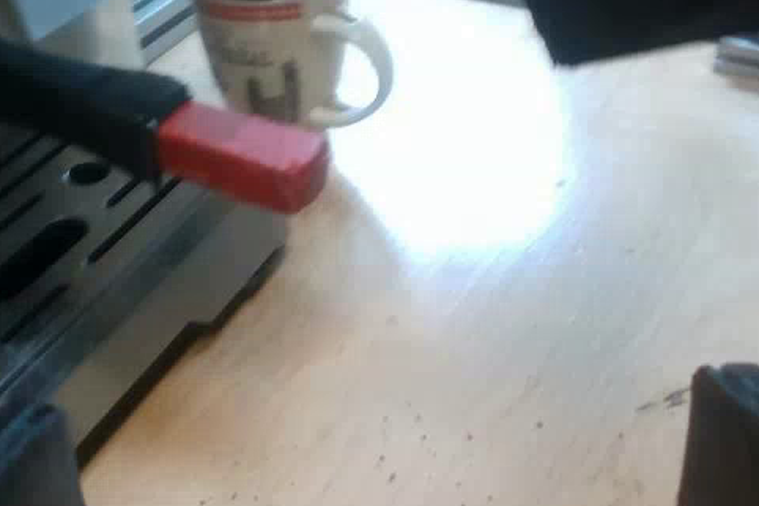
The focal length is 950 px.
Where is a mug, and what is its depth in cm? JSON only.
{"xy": [279, 32], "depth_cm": 46.1}
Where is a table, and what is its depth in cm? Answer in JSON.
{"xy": [493, 358], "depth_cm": 40.3}
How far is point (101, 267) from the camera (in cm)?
36.9
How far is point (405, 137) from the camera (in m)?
0.538
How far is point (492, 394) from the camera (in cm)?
38.7
